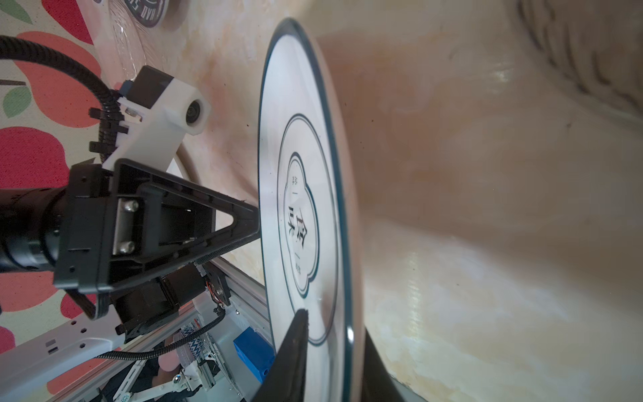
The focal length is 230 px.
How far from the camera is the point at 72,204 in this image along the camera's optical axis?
0.12m

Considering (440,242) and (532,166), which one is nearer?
(532,166)

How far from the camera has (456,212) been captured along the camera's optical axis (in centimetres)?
10.3

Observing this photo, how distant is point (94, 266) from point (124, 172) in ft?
0.16

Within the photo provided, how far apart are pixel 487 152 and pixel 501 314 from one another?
0.07 meters

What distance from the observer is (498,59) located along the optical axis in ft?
0.26

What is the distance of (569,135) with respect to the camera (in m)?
0.07

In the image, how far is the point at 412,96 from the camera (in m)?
0.10

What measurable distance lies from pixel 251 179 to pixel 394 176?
0.490ft

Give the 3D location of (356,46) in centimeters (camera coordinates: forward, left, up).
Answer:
(10.9, -1.5, 6.6)

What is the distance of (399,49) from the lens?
97mm

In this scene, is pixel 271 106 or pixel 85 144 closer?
pixel 271 106

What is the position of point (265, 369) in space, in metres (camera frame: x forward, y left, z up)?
(0.315, 0.084, -0.234)

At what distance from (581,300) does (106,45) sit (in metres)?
0.69

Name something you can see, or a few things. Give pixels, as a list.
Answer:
- emblem plate (299,104)

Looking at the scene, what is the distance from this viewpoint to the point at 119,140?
0.17m

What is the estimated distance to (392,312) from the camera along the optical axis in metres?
0.15
